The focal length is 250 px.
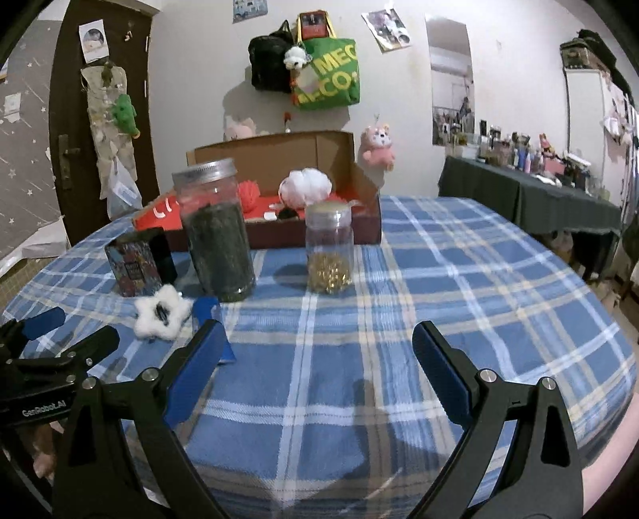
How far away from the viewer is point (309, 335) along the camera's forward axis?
0.18 metres

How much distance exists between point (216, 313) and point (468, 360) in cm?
18.6

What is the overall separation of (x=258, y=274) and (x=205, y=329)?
0.16 meters

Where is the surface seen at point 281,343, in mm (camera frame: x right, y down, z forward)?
(-27, 66, 174)

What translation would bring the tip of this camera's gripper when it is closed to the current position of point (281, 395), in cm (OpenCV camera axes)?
(-2.3, 5.0, 0.4)

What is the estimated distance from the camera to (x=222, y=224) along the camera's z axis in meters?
0.19

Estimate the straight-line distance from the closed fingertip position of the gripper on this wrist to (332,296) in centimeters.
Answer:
9.0

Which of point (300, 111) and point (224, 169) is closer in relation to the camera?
point (224, 169)

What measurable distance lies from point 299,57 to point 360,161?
0.66m

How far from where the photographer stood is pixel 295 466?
90 mm

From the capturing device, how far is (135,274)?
214 mm

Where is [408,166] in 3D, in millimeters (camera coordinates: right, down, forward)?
(518, -504, 1279)

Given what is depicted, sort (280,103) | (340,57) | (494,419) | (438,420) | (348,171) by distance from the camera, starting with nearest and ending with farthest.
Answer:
(494,419) < (438,420) < (348,171) < (340,57) < (280,103)

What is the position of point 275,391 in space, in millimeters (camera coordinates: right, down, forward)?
(-26, 86, 136)

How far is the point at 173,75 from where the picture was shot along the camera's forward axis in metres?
1.04

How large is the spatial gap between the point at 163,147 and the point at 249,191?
135.7 cm

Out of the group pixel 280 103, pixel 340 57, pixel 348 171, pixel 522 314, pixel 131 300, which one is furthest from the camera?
pixel 280 103

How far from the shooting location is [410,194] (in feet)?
4.45

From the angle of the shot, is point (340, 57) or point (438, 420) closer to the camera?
point (438, 420)

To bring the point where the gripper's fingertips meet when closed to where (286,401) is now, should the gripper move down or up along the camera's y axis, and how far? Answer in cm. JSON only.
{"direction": "down", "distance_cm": 5.2}

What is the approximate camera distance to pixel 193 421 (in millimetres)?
111

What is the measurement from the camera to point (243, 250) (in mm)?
214

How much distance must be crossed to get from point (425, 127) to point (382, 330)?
1.37 metres

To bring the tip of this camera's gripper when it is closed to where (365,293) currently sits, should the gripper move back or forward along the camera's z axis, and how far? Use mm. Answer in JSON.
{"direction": "forward", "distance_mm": 90}

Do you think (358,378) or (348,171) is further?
(348,171)

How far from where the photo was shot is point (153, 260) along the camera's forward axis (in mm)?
211

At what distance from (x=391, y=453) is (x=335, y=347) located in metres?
0.09
